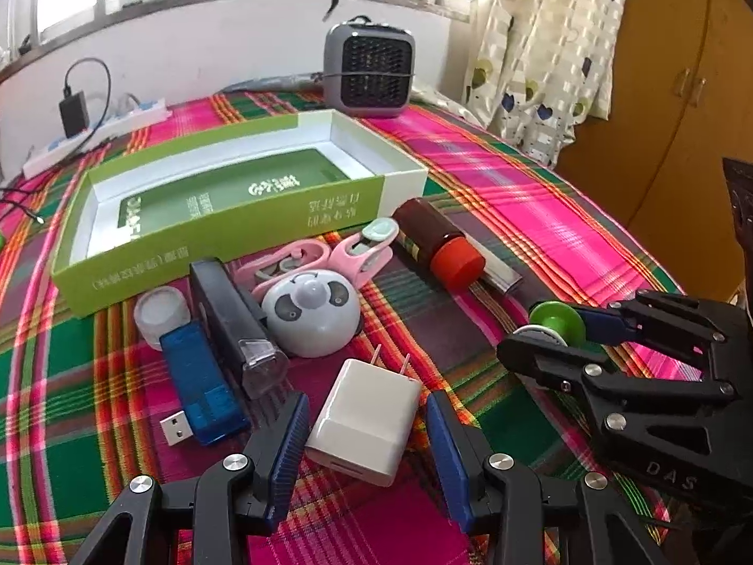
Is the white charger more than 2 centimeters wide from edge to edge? Yes
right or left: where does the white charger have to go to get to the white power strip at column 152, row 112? left
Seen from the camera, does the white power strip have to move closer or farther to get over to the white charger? closer
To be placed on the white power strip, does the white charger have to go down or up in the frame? up
